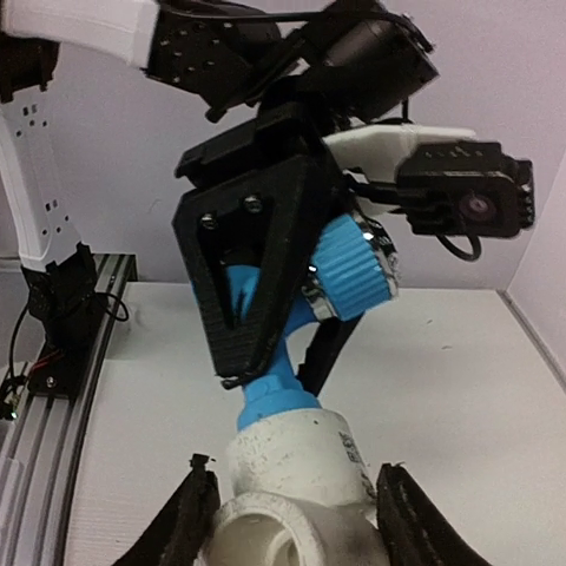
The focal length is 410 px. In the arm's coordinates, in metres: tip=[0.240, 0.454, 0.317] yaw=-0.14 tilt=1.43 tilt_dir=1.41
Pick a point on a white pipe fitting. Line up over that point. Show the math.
White pipe fitting: at (302, 504)
Going straight down, the gripper lands at: (304, 487)
Gap right in the picture ≈ -0.002 m
Gap up in the picture ≈ -0.009 m
Picture right, in the arm's axes = (cos(yaw), sin(yaw)) = (cos(-0.14), sin(-0.14)) = (0.990, -0.140)
Picture up, in the arm's axes = (-sin(yaw), cos(yaw)) = (0.140, 0.990)
Move = gap right · picture right + gap up · picture up = -0.002 · (0.990, -0.140) + (-0.009) · (0.140, 0.990) = (-0.003, -0.009) m
New position = tip + move = (0.240, 0.454) + (-0.003, -0.009) = (0.237, 0.445) m
Length of the move = √((-0.003)² + (-0.009)²) = 0.009 m
Already lined up (within 0.02 m)? 0.009 < 0.02, so yes
